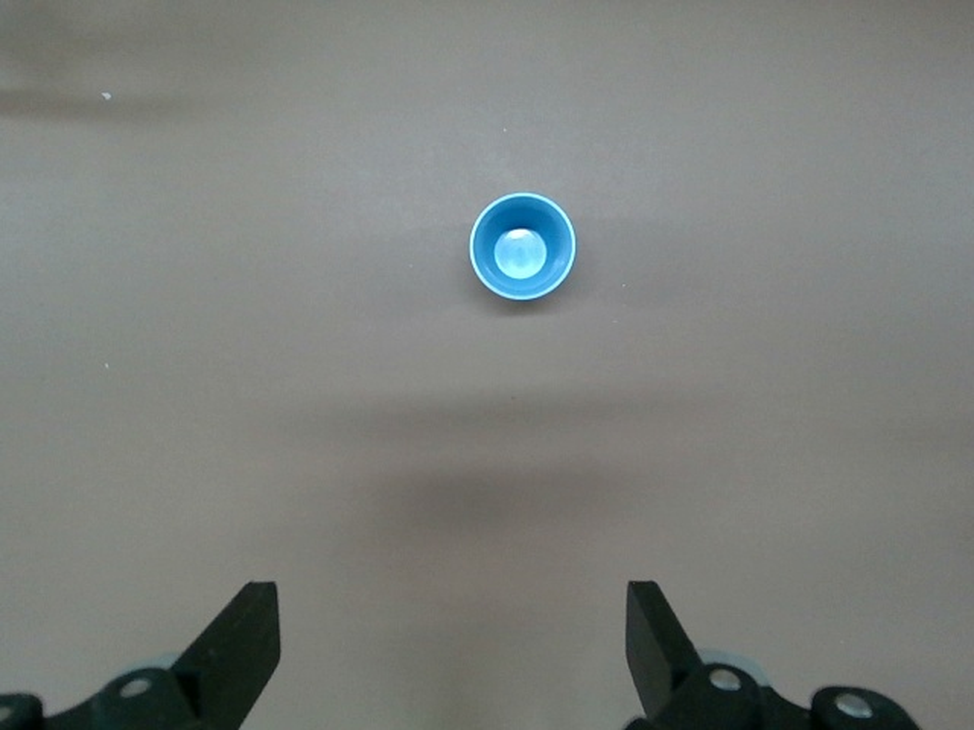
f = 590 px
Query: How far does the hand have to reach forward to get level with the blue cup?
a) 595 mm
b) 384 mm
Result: b
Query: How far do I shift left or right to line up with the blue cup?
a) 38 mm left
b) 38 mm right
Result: b
